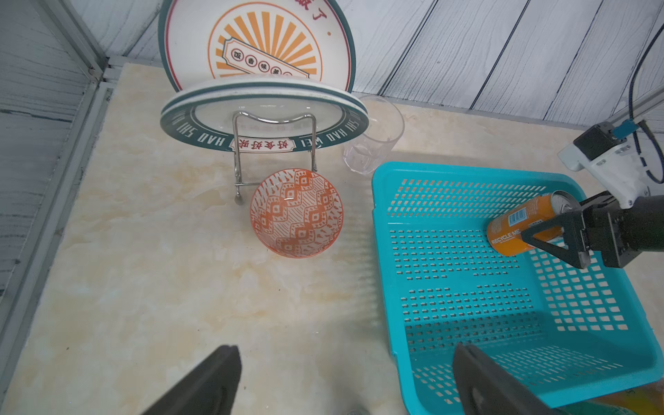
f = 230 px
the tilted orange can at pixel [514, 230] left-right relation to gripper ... right
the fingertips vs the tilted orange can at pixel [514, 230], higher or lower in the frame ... lower
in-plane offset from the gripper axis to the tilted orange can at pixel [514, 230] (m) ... 0.27 to the right, 0.09 down
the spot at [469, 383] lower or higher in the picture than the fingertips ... lower
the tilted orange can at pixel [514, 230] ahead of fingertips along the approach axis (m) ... 0.25
